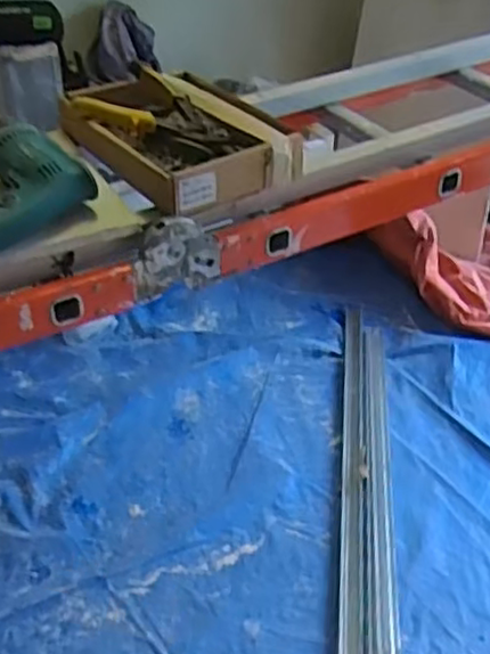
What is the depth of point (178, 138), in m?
0.953
